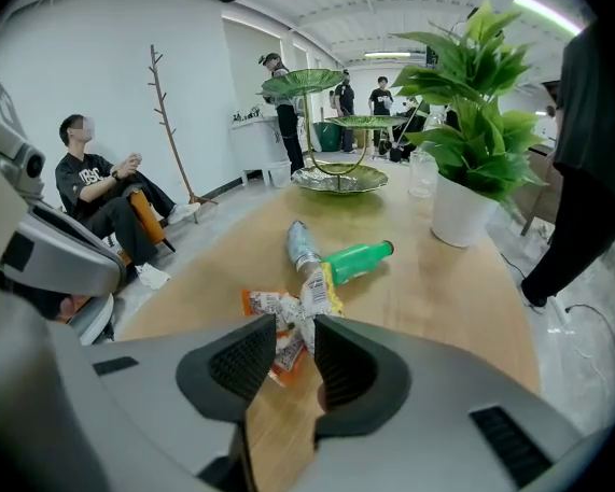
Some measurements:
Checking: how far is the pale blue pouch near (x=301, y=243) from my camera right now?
Approximately 20.7 centimeters.
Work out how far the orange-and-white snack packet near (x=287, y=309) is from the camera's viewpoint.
Approximately 12.3 centimeters.
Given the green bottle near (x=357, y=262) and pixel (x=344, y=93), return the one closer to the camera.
The green bottle near (x=357, y=262).
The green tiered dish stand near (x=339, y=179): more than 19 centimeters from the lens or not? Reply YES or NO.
YES.
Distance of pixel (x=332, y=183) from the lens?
Approximately 42.4 centimeters.
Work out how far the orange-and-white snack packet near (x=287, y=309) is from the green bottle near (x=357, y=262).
Approximately 9.5 centimeters.
